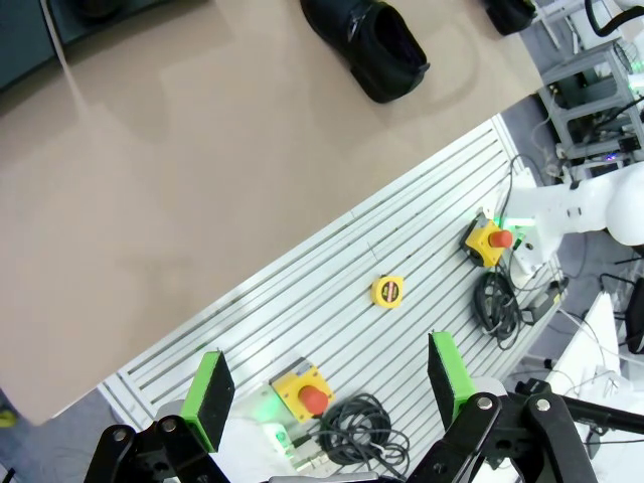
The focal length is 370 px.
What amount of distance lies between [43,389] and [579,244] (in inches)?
117.30

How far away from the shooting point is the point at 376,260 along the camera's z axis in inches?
26.56

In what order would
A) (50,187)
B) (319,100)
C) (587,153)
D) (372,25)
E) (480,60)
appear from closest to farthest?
(50,187)
(372,25)
(319,100)
(480,60)
(587,153)

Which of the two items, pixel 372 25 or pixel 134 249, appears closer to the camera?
pixel 134 249

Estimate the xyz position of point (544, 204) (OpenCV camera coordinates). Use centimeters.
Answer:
(49.1, -9.3, 70.7)

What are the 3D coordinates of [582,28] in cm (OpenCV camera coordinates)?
(245.9, -207.2, 238.6)

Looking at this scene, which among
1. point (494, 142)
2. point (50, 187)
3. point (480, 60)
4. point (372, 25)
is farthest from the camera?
point (494, 142)

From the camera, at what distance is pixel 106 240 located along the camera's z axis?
1.216ft

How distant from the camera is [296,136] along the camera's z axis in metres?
0.47

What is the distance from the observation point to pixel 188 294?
0.41 metres

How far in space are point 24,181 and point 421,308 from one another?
70.5 centimetres

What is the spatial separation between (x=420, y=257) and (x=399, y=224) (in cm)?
8.0

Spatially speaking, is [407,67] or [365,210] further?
[365,210]

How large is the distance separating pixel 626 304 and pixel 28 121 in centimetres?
409.7

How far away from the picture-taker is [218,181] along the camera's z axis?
0.43 meters

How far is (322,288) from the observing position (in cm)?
63.0

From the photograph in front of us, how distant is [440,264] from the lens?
737 mm

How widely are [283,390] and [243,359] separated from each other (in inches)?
3.32

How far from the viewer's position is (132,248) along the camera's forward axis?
38.4 centimetres

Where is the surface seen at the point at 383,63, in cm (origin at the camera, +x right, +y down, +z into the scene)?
(8.1, -24.6, 44.7)

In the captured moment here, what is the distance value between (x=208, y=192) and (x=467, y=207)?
22.72 inches

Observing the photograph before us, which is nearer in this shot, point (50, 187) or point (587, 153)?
point (50, 187)

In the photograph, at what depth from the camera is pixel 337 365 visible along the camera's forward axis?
63.8cm
